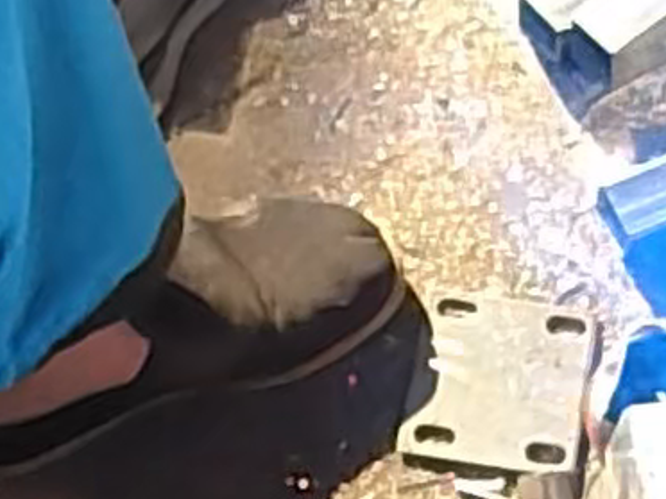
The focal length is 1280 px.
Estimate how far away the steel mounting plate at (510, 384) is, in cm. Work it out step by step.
Endpoints: (397, 430), (585, 430)
True size: about 11.2 cm
Size in the image = 585 - 397 = 188 px
Distance = focal length * true size / size in the image = 1280 * 11.2 / 188 = 76.3 cm
